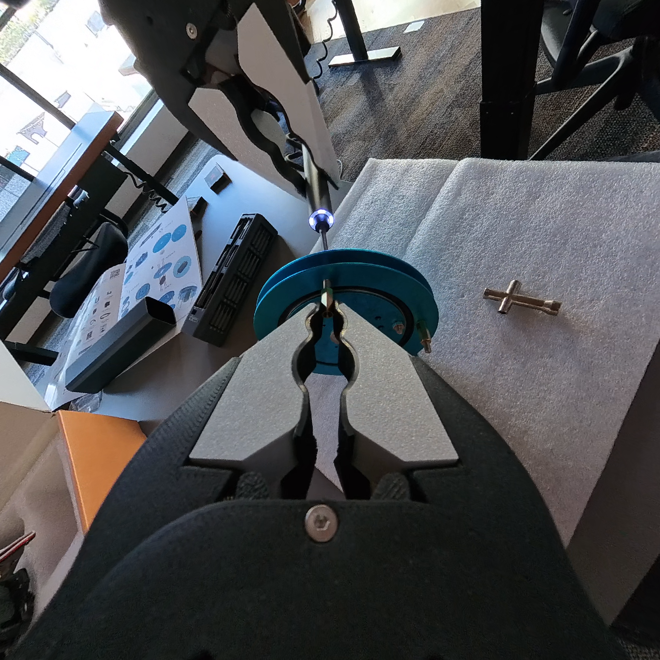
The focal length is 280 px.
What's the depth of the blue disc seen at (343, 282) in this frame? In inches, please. 6 inches
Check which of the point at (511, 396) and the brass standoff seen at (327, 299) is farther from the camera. The point at (511, 396)
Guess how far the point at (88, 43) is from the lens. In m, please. 2.22 metres
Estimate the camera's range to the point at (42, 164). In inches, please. 93 inches
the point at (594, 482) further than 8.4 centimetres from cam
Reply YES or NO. YES
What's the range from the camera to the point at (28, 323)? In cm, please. 258 centimetres
